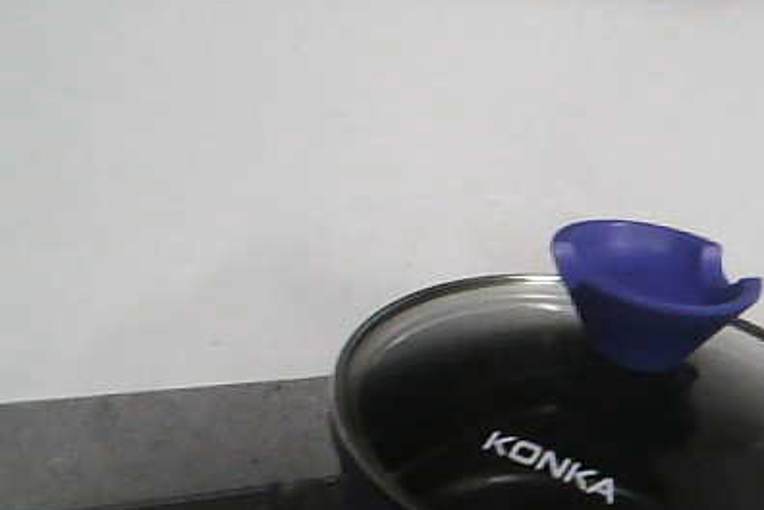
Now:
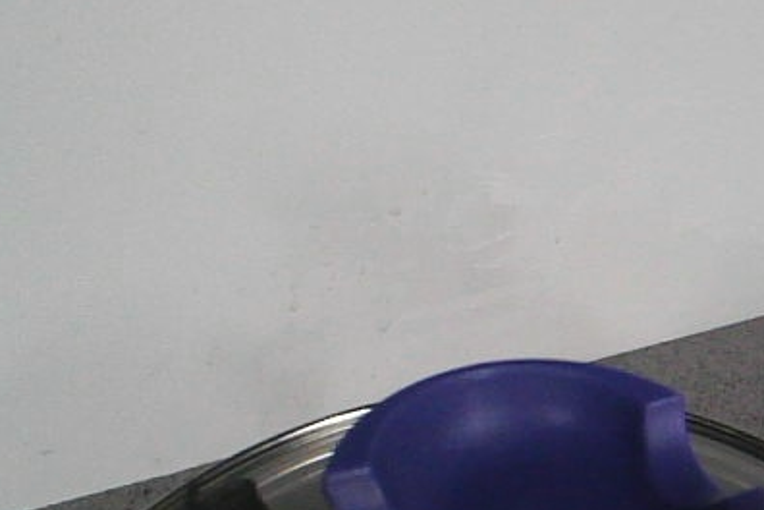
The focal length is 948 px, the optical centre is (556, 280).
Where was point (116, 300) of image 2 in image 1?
[290, 234]
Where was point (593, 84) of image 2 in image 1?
[650, 132]
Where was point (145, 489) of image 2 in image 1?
[276, 386]
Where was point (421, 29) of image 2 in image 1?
[536, 72]
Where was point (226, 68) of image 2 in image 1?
[401, 79]
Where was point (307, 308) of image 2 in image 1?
[417, 266]
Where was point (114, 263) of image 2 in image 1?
[295, 207]
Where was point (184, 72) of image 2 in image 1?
[373, 77]
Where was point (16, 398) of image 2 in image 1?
[205, 296]
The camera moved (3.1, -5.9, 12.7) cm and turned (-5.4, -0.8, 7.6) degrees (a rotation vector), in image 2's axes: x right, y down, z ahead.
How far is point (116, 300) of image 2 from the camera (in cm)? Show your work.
Same point in image 1: (290, 234)
Lens distortion: small
Without the rotation = (290, 234) rotated by (5.4, 0.8, -7.6) degrees = (293, 179)
Disparity in x = 293 - 116 = 177 px
Pixels from centre = 293 - 556 = -263 px
Depth = (focal length · move right - pixels from centre · move ahead) / disparity = (948 · 3.1 - (-263) · 12.7) / 177 = (2938.8 - (-3340.1)) / 177 = 6278.9 / 177 = 35.5 cm
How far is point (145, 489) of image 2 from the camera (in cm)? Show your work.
Same point in image 1: (276, 386)
Lens distortion: small
Without the rotation = (276, 386) rotated by (5.4, 0.8, -7.6) degrees = (303, 331)
Disparity in x = 303 - 145 = 158 px
Pixels from centre = 303 - 556 = -253 px
Depth = (focal length · move right - pixels from centre · move ahead) / disparity = (948 · 3.1 - (-253) · 12.7) / 158 = (2938.8 - (-3213.1)) / 158 = 6151.9 / 158 = 38.9 cm
